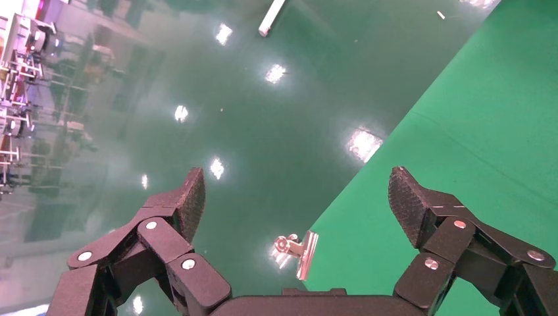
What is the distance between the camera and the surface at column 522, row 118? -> 25.3 centimetres
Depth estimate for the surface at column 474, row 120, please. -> 27.5 centimetres
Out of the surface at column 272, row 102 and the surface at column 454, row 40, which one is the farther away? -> the surface at column 272, row 102
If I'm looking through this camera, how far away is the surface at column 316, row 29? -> 42.8 centimetres
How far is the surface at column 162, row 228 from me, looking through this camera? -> 10.2 centimetres
